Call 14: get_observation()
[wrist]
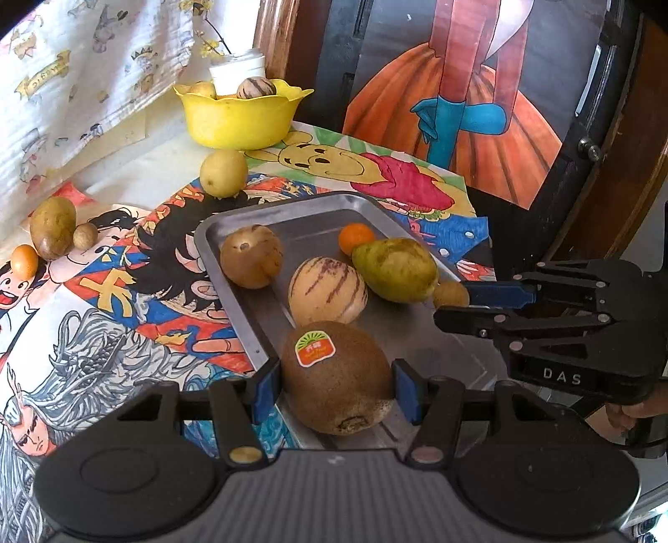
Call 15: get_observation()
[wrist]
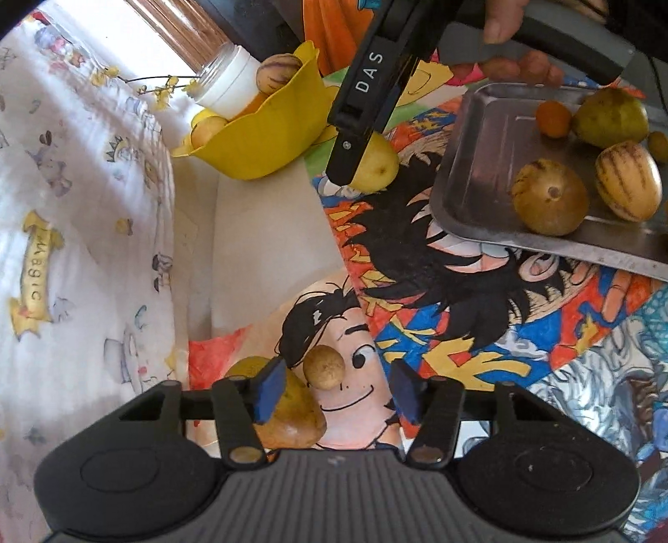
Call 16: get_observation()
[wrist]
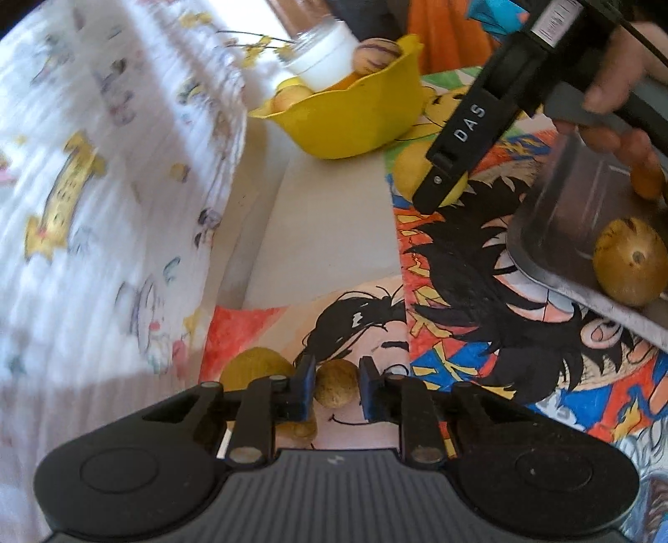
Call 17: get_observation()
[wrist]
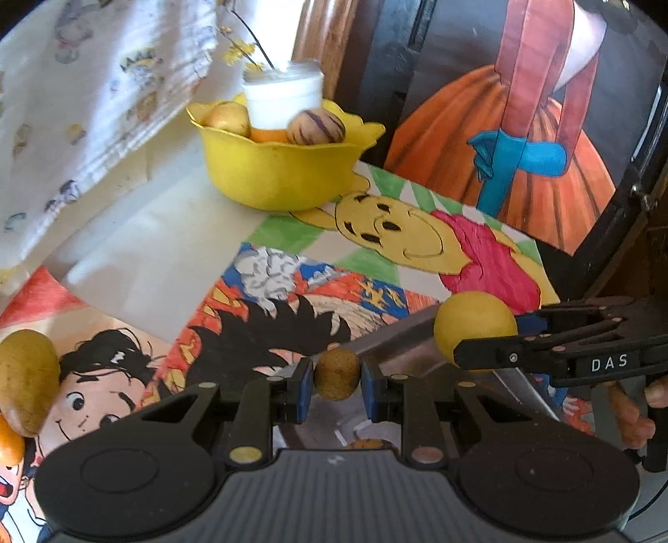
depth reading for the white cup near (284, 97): 24.0cm.
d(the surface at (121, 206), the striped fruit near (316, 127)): 21.4cm.
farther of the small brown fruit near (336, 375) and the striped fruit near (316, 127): The striped fruit.
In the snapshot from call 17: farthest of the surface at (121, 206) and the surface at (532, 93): The surface at (532, 93).
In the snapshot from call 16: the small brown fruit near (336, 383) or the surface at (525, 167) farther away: The surface at (525, 167).
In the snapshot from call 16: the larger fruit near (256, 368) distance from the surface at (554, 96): 21.8cm.
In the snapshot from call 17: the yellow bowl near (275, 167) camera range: 25.5cm.
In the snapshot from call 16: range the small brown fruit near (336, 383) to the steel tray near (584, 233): 18.8cm.
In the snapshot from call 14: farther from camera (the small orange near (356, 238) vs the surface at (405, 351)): The small orange near (356, 238).
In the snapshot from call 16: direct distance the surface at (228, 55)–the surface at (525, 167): 32.5cm.
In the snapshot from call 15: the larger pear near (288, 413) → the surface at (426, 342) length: 8.8cm.
